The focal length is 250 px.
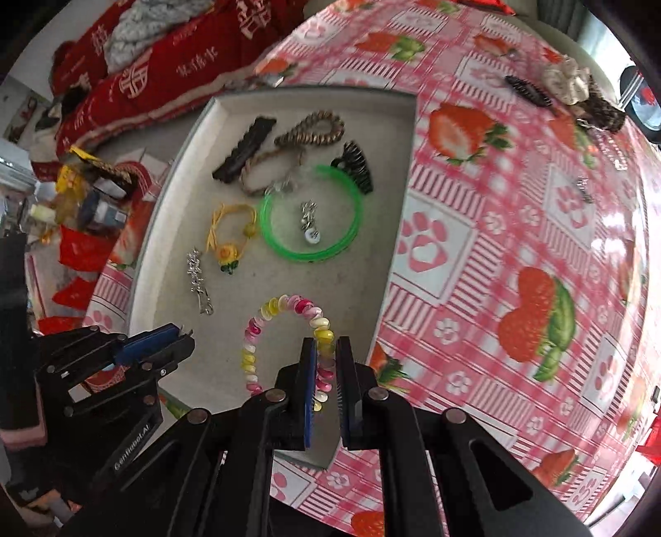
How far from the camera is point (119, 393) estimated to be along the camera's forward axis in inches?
3.69

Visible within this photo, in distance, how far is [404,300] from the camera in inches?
6.76

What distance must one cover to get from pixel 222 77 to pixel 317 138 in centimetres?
99.5

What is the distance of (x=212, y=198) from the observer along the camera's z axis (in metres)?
0.213

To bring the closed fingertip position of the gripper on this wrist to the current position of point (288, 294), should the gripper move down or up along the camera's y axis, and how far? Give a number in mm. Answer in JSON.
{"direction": "up", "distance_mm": 27}

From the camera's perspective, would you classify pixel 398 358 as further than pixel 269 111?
No

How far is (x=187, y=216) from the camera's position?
0.219m

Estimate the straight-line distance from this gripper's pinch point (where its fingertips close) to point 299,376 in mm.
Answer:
44

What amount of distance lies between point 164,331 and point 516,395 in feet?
0.895

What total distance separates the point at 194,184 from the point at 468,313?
0.899 ft

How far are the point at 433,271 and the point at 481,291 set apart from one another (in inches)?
1.58

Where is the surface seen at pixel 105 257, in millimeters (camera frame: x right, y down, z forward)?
(-464, -52, 391)

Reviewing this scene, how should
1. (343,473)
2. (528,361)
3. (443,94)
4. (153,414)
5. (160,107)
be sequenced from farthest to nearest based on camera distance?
(160,107)
(443,94)
(343,473)
(528,361)
(153,414)

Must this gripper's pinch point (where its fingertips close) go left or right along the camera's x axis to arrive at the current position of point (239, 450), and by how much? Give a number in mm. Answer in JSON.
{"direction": "left", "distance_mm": 22}

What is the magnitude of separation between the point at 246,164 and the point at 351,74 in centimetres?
15.8

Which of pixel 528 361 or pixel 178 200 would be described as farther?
pixel 178 200

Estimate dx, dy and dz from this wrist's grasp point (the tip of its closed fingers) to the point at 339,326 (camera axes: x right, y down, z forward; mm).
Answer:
(10, -6, 44)

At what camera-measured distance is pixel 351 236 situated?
17.3 cm

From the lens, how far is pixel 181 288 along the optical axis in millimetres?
209

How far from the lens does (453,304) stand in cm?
16.4

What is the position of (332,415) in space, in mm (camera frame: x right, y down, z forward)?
(6, 97, 167)

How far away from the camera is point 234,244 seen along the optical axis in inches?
7.82

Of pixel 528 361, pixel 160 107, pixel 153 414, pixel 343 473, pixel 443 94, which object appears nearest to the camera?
pixel 153 414

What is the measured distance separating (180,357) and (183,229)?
128 millimetres

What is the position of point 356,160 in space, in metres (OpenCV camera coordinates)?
(0.024, -0.087, 0.167)

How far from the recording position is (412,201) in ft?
0.587

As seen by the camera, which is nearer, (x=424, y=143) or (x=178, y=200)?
(x=424, y=143)
